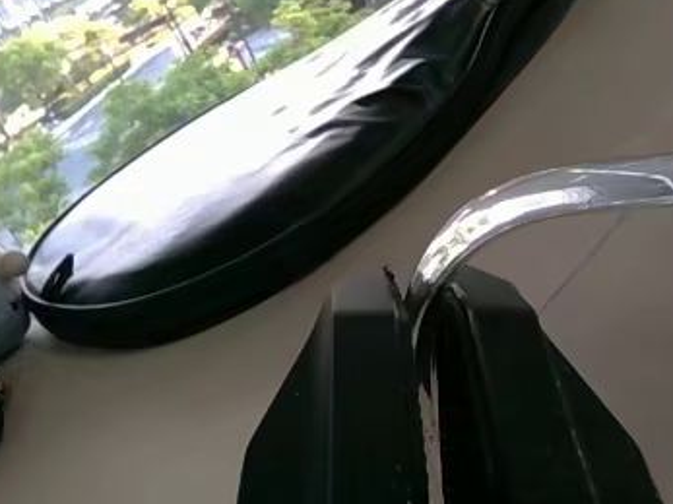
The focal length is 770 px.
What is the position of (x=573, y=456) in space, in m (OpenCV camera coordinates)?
(0.020, 0.017, 0.064)

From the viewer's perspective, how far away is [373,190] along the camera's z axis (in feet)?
1.06

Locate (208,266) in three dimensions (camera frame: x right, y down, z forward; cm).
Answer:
(-5.1, 0.6, 30.9)

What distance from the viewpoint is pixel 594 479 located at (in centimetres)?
6.3

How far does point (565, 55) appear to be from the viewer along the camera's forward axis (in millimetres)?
385

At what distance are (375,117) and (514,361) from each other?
27.6 cm

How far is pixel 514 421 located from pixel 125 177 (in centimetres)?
40.9

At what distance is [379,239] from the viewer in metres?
0.31

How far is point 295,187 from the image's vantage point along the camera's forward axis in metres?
0.32

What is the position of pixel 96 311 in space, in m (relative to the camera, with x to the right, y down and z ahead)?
(-0.099, 0.024, 0.320)

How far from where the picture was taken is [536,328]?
0.08 meters

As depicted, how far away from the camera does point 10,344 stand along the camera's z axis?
0.36 metres

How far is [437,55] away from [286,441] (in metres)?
0.32

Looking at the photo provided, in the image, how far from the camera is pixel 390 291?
3.32 inches

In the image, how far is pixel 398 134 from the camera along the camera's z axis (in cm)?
33.3
